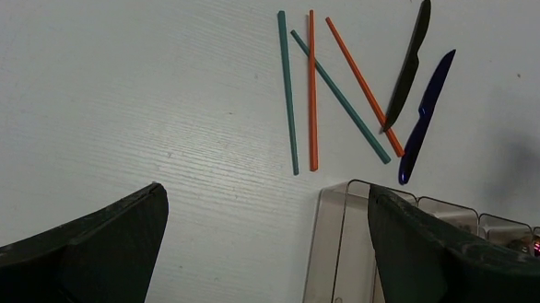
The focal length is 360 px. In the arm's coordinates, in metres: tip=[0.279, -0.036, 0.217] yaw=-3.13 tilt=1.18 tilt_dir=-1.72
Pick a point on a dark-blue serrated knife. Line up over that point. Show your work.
Dark-blue serrated knife: at (436, 84)
Spot straight below the gripper: (194, 225)
Offset right in the image ≈ 0.296 m
Offset up in the image ≈ 0.186 m
Image right, in the arm's axes = (cos(yaw), sin(yaw)) = (cos(-3.13), sin(-3.13)) = (-1.000, -0.012)
Image up, in the arm's axes = (-sin(yaw), cos(yaw)) = (0.012, -1.000)
Move = offset right × image right + offset up × image up = 0.296 × (-1.000, -0.012) + 0.186 × (0.012, -1.000) = (-0.294, -0.190) m
Goal = tip + move = (0.279, -0.036) + (-0.294, -0.190) = (-0.015, -0.226) m
Length of the move = √((-0.294)² + (-0.190)²) = 0.350 m
Lined up before moving (within 0.02 m)? 0.350 ≥ 0.02, so no
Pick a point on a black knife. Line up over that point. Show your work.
Black knife: at (411, 61)
Spot straight below the gripper: (194, 225)
Offset right in the image ≈ 0.256 m
Offset up in the image ≈ 0.210 m
Image right, in the arm's axes = (cos(yaw), sin(yaw)) = (cos(-3.13), sin(-3.13)) = (-1.000, -0.012)
Image up, in the arm's axes = (-sin(yaw), cos(yaw)) = (0.012, -1.000)
Move = offset right × image right + offset up × image up = 0.256 × (-1.000, -0.012) + 0.210 × (0.012, -1.000) = (-0.253, -0.213) m
Goal = tip + move = (0.279, -0.036) + (-0.253, -0.213) = (0.026, -0.249) m
Length of the move = √((-0.253)² + (-0.213)²) = 0.331 m
Lined up before moving (within 0.02 m)? 0.331 ≥ 0.02, so no
